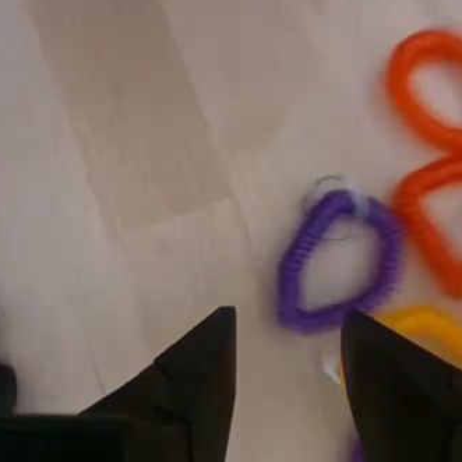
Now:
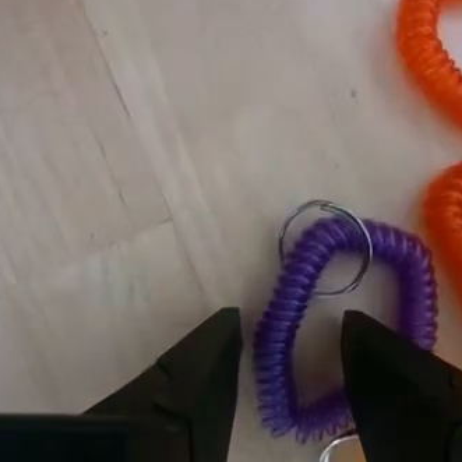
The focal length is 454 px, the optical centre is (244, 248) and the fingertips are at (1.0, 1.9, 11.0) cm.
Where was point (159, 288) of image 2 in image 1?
[221, 240]
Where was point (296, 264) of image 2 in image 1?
[310, 222]
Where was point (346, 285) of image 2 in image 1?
[346, 236]
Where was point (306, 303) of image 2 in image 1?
[316, 245]
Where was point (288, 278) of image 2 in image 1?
[304, 231]
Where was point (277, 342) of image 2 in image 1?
[293, 270]
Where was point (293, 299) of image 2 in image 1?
[307, 243]
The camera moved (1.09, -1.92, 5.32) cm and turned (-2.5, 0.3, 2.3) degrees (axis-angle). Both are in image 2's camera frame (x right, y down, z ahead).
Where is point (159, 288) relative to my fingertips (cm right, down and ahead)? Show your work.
Same point in image 1: (221, 240)
Lens distortion: small
Corrected for the turn = (221, 240) rotated by (2.5, -0.3, -2.3) degrees = (218, 221)
Shift in y = 221 - 288 = -67 px
Pixels from centre = 221 - 248 = -27 px
Depth = (focal length * move down - pixels from centre * move ahead) / shift = (454 * (-1.92) - (-27) * 5.32) / (-67) = (-871.68 - (-143.64)) / (-67) = -728.04 / (-67) = 10.9 cm
Right of the camera = (x - centre x) * depth / focal length = (159 - 244) * 10.9 / 454 = -2.0 cm
Down from the camera = (y - centre y) * depth / focal length = (288 - 248) * 10.9 / 454 = 1.0 cm
From the fingertips = (right, down, depth) - fingertips = (-2.0, 1.0, 10.9) - (1.0, 1.9, 11.0) = (-3.0, -0.9, -0.1) cm
Between the fingers? maybe
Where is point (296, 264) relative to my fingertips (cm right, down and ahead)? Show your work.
Same point in image 1: (310, 222)
Lens distortion: small
Corrected for the turn = (310, 222) rotated by (2.5, -0.3, -2.3) degrees = (306, 200)
Shift in y = 200 - 264 = -64 px
Pixels from centre = 200 - 248 = -48 px
Depth = (focal length * move down - pixels from centre * move ahead) / shift = (454 * (-1.92) - (-48) * 5.32) / (-64) = (-871.68 - (-255.36)) / (-64) = -616.32 / (-64) = 9.6 cm
Right of the camera = (x - centre x) * depth / focal length = (296 - 244) * 9.6 / 454 = 1.1 cm
Down from the camera = (y - centre y) * depth / focal length = (264 - 248) * 9.6 / 454 = 0.3 cm
From the fingertips = (right, down, depth) - fingertips = (1.1, 0.3, 9.6) - (1.0, 1.9, 11.0) = (0.1, -1.6, -1.4) cm
Between the fingers? no
